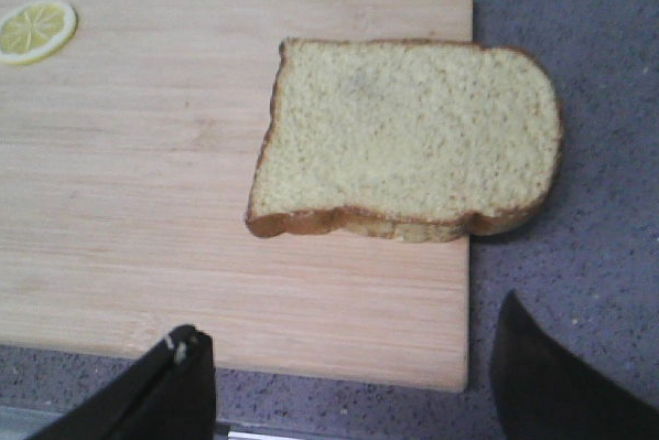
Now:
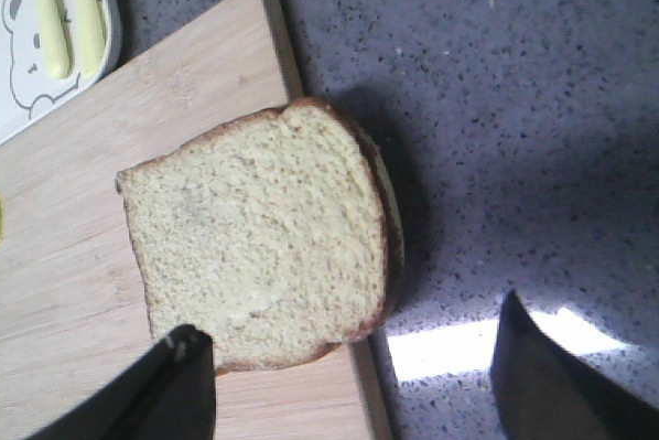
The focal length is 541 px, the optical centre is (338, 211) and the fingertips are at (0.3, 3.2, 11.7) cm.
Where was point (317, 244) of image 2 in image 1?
[491, 140]
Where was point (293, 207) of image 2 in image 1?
[476, 110]
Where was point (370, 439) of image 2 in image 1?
[465, 324]
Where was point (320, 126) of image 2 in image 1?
[522, 67]
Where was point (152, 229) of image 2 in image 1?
[305, 87]
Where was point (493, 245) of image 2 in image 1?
[610, 216]
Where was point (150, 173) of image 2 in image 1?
[325, 49]
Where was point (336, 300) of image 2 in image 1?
[496, 184]
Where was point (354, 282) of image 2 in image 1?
[519, 176]
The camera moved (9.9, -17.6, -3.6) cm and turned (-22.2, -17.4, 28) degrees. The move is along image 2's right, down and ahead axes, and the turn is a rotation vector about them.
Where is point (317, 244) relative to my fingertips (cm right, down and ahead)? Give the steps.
Same point in image 1: (491, 140)
Lens distortion: small
Without the rotation = (491, 140) rotated by (22.2, 17.4, -28) degrees = (601, -261)
Parallax in y = -261 - 244 = -505 px
Pixels from centre = -261 - 211 = -472 px
Depth = (focal length * move down - pixels from centre * move ahead) / parallax = (541 * (-17.6) - (-472) * (-3.6)) / (-505) = (-9521.6 - 1699.2) / (-505) = -11220.8 / (-505) = 22.2 cm
Right of the camera = (x - centre x) * depth / focal length = (317 - 338) * 22.2 / 541 = -0.9 cm
Down from the camera = (y - centre y) * depth / focal length = (244 - 211) * 22.2 / 541 = 1.4 cm
Offset = (right, down, depth) - fingertips = (-0.9, 1.4, 22.2) - (0.3, 3.2, 11.7) = (-1.2, -1.8, 10.5) cm
Between the fingers? no
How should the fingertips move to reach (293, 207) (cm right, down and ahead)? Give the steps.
Same point in image 1: (476, 110)
Lens distortion: small
Without the rotation = (476, 110) rotated by (22.2, 17.4, -28) degrees = (565, -290)
Parallax in y = -290 - 207 = -497 px
Pixels from centre = -290 - 211 = -501 px
Depth = (focal length * move down - pixels from centre * move ahead) / parallax = (541 * (-17.6) - (-501) * (-3.6)) / (-497) = (-9521.6 - 1803.6) / (-497) = -11325.2 / (-497) = 22.8 cm
Right of the camera = (x - centre x) * depth / focal length = (293 - 338) * 22.8 / 541 = -1.9 cm
Down from the camera = (y - centre y) * depth / focal length = (207 - 211) * 22.8 / 541 = -0.2 cm
Offset = (right, down, depth) - fingertips = (-1.9, -0.2, 22.8) - (0.3, 3.2, 11.7) = (-2.2, -3.4, 11.1) cm
Between the fingers? no
